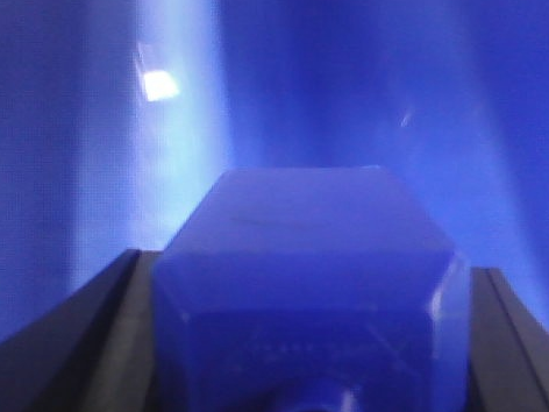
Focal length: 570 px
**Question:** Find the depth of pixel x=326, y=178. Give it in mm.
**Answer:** 109 mm

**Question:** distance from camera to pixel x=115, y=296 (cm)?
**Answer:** 9.4 cm

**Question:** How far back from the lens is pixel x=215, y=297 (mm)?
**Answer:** 73 mm

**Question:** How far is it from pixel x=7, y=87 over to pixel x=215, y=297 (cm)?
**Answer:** 34.5 cm

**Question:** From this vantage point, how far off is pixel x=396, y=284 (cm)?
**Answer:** 7.3 cm

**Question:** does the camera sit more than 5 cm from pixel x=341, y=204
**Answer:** Yes

